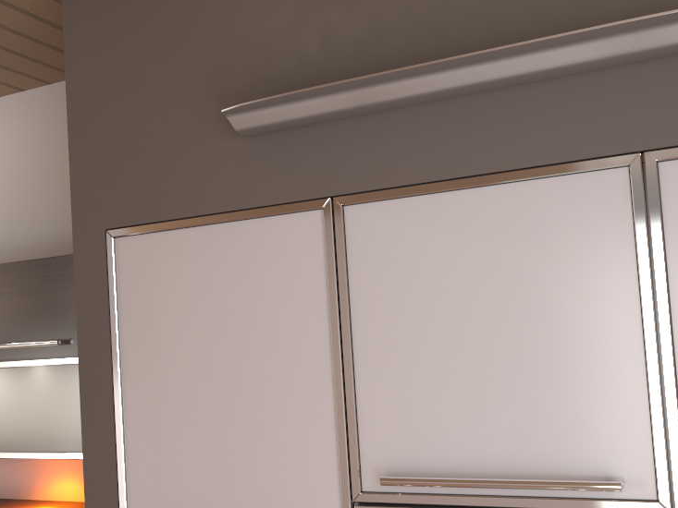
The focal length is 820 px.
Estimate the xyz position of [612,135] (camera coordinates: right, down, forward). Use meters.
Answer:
(0.49, -0.21, 1.51)

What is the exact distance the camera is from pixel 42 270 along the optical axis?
240 centimetres

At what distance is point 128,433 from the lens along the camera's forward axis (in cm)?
190

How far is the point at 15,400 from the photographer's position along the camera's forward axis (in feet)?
7.94

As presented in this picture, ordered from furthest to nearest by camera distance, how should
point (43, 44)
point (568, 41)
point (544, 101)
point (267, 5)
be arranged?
point (43, 44) → point (267, 5) → point (544, 101) → point (568, 41)

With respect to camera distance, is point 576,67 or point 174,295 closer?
point 576,67

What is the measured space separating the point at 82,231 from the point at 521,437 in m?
1.14

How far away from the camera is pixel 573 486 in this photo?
4.80 ft

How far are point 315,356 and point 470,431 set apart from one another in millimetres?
356

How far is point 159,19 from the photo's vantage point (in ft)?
6.33

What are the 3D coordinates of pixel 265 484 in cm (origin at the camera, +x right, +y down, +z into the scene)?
(-16, 50, 174)

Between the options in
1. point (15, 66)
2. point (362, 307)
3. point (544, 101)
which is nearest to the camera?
point (544, 101)

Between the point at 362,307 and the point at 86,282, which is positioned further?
the point at 86,282

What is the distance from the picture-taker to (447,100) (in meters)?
1.63

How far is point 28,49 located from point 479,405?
5.90 ft

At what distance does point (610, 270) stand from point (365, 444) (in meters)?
0.58

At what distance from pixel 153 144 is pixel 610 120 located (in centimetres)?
101

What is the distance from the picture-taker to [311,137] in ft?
5.74

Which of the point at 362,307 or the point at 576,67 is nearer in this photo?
the point at 576,67

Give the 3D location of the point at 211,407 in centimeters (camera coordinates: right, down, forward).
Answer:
(-29, 35, 181)

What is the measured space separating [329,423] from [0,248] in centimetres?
174

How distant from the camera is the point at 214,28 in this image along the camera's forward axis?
6.12 feet

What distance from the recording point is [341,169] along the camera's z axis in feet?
5.63
